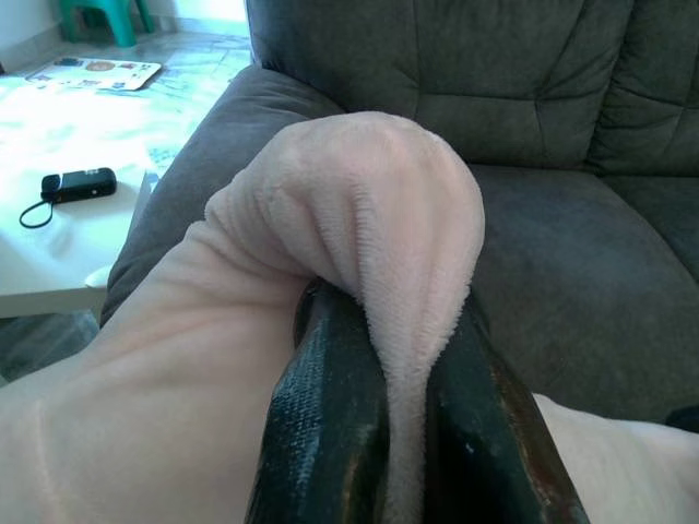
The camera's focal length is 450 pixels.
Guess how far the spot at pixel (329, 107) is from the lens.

0.757m

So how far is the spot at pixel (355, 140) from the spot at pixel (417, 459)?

0.051m

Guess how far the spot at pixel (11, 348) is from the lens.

0.968m

